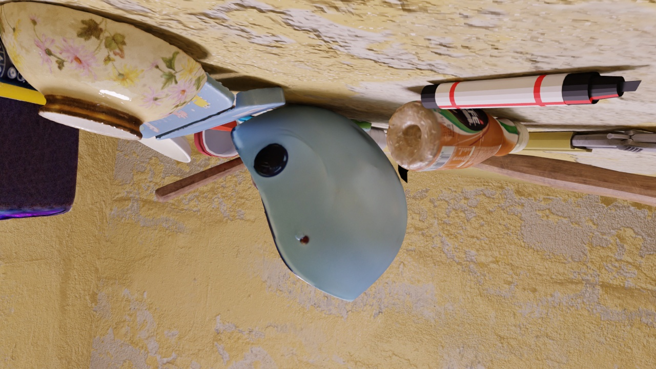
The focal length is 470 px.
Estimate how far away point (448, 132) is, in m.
0.406
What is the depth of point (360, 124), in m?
0.662
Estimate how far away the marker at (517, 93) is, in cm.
30.6
